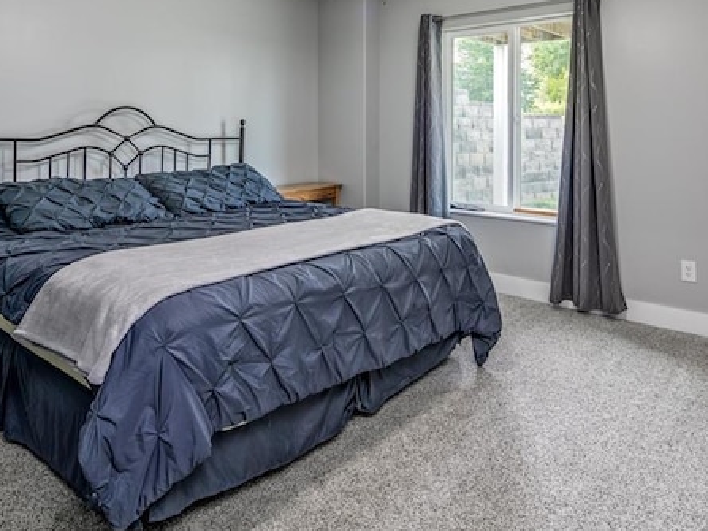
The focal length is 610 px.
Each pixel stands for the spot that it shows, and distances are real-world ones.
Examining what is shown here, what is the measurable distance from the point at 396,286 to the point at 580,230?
186 centimetres

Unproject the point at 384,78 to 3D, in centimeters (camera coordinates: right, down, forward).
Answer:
(25, -153, 499)

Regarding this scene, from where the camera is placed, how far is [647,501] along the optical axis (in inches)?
79.2

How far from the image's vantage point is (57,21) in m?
3.48

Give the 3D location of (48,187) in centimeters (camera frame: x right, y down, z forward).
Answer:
(-155, -39, 310)

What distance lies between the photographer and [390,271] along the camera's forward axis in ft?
8.45

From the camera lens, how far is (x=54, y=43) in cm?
348

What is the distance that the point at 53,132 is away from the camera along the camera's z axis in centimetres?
352

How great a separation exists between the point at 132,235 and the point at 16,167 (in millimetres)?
1093

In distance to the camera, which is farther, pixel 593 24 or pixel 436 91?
pixel 436 91

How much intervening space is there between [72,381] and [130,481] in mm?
535

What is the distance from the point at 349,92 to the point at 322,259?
297cm

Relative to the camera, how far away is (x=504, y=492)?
6.76 ft

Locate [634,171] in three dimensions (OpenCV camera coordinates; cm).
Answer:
(174, -58, 380)

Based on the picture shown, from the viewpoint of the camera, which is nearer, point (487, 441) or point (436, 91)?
point (487, 441)

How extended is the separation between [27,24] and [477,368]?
3.05m

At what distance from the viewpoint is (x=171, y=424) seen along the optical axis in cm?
173

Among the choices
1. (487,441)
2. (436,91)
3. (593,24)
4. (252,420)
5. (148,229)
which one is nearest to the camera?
(252,420)

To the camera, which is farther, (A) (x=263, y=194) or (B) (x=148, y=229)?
(A) (x=263, y=194)

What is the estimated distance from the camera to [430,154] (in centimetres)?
465

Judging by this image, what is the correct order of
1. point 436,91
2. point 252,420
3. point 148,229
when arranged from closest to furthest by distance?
point 252,420
point 148,229
point 436,91

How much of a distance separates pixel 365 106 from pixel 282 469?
3417 mm

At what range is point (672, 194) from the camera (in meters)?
3.66
